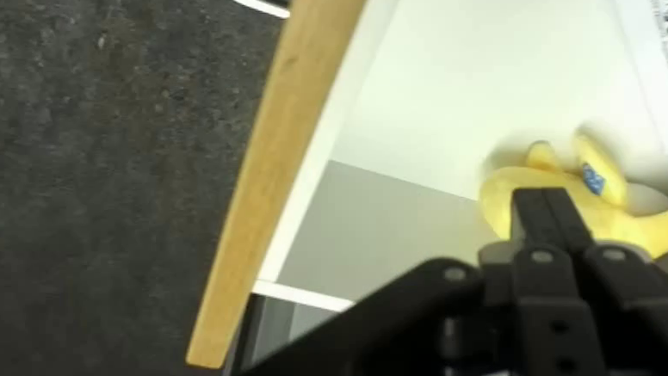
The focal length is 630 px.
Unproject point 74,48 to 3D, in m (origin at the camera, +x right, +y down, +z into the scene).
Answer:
(-0.506, -0.278, 1.313)

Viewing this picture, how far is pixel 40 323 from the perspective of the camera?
2.160 metres

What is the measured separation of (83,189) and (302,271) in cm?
142.8

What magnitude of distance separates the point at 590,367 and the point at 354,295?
0.829 feet

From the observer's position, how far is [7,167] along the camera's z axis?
1.617 metres

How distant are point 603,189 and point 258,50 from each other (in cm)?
99.6

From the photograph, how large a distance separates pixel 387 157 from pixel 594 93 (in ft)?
0.417

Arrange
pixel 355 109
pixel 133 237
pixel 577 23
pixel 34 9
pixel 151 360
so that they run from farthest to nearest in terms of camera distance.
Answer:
pixel 151 360, pixel 133 237, pixel 34 9, pixel 355 109, pixel 577 23

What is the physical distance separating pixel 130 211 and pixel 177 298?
0.388 m

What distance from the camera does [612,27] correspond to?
290 millimetres

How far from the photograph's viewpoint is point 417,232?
37.2 centimetres

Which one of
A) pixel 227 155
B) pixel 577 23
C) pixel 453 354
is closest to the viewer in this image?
pixel 453 354

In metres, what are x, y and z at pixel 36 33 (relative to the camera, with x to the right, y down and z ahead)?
(-0.570, -0.302, 1.299)

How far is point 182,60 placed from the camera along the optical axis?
50.75 inches

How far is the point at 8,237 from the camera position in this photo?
6.003ft

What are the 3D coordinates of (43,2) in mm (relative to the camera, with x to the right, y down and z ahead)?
(-534, -348, 1240)

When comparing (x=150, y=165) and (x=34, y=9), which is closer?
(x=34, y=9)

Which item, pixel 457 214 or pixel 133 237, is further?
pixel 133 237

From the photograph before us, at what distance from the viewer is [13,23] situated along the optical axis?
4.233 ft

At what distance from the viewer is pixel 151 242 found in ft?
5.775

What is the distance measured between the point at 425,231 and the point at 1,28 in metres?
1.209

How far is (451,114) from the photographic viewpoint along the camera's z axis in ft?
1.153

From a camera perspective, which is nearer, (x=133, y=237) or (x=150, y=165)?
(x=150, y=165)
